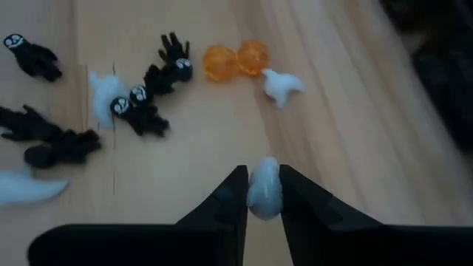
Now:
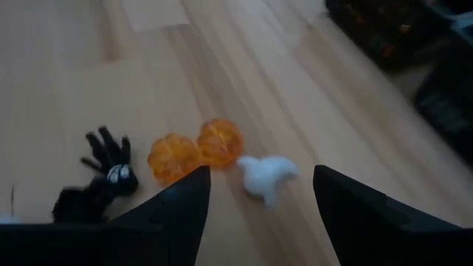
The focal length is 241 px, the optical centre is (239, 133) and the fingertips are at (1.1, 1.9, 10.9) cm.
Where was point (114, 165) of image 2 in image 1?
[179, 58]
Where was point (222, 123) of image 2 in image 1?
[257, 44]
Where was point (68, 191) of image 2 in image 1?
[154, 66]
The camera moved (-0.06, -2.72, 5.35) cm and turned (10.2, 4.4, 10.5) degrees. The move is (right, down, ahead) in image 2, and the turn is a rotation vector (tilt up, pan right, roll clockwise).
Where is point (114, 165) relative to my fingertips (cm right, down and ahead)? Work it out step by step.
Match in image 1: (179, 58)
Lens distortion: small
Without the rotation = (179, 58) rotated by (-10.2, -4.4, -10.5) degrees = (153, 115)
Shift in y = 115 - 165 = -50 px
Pixels from centre = 115 - 133 = -18 px
Depth = (focal length * move down - pixels from centre * move ahead) / shift = (241 * (-2.72) - (-18) * 5.35) / (-50) = (-655.52 - (-96.3)) / (-50) = -559.22 / (-50) = 11.2 cm
Right of the camera = (x - centre x) * depth / focal length = (114 - 239) * 11.2 / 241 = -5.8 cm
Down from the camera = (y - centre y) * depth / focal length = (165 - 133) * 11.2 / 241 = 1.5 cm
From the fingertips = (right, down, depth) - fingertips = (-5.8, 1.5, 11.2) - (1.1, 1.9, 10.9) = (-6.9, -0.4, 0.3) cm
Between the fingers? no
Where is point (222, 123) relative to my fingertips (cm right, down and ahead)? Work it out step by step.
Match in image 1: (257, 44)
Lens distortion: small
Without the rotation = (257, 44) rotated by (-10.2, -4.4, -10.5) degrees = (226, 90)
Shift in y = 90 - 123 = -33 px
Pixels from centre = 90 - 133 = -43 px
Depth = (focal length * move down - pixels from centre * move ahead) / shift = (241 * (-2.72) - (-43) * 5.35) / (-33) = (-655.52 - (-230.05)) / (-33) = -425.47 / (-33) = 12.9 cm
Right of the camera = (x - centre x) * depth / focal length = (222 - 239) * 12.9 / 241 = -0.9 cm
Down from the camera = (y - centre y) * depth / focal length = (123 - 133) * 12.9 / 241 = -0.5 cm
From the fingertips = (right, down, depth) - fingertips = (-0.9, -0.5, 12.9) - (1.1, 1.9, 10.9) = (-2.0, -2.4, 2.0) cm
Between the fingers? no
